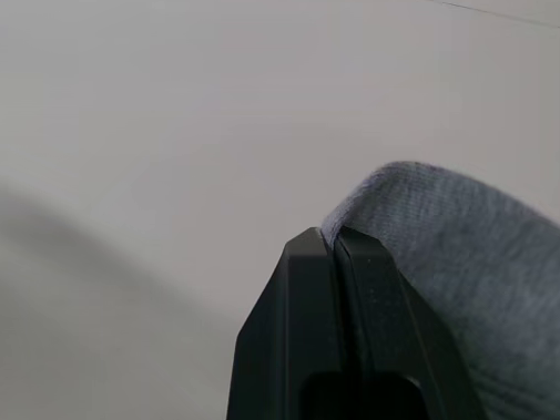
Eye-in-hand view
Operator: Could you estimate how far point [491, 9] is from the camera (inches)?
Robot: roughly 8.2 in
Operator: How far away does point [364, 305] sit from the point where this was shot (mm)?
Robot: roughly 65 mm
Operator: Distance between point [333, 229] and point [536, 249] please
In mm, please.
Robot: roughly 43 mm
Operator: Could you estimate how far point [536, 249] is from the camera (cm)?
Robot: roughly 8.8 cm
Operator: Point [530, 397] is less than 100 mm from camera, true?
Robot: yes
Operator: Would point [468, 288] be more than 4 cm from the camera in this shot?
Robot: yes
